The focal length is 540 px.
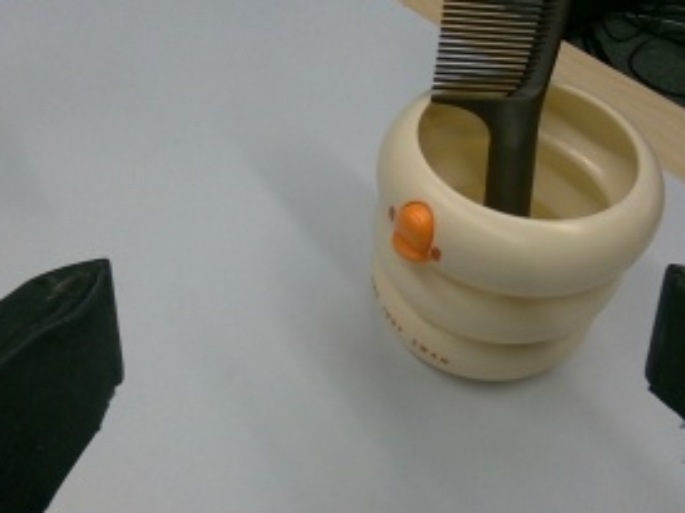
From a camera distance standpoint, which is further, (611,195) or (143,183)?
(143,183)

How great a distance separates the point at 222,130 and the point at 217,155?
24 millimetres

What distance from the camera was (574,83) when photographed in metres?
0.404

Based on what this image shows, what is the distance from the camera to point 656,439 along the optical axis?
0.227 m

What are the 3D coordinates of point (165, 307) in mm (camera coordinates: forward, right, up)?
(266, -87, -25)

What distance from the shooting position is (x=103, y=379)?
79mm

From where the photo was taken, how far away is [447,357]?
225 millimetres

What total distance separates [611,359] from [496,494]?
8.5 centimetres

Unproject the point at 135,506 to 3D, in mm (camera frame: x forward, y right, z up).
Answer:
(211, -81, -97)

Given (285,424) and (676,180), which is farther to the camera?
(676,180)

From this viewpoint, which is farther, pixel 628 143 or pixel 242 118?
pixel 242 118

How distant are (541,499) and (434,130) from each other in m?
0.151

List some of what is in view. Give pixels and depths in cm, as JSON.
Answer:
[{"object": "cup", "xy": [511, 257], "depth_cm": 17.3}]

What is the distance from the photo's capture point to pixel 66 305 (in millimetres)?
71

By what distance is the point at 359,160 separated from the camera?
330 millimetres

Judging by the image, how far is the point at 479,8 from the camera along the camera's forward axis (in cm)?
19.5

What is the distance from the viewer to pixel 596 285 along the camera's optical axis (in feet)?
0.603

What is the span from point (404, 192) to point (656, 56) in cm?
168.7
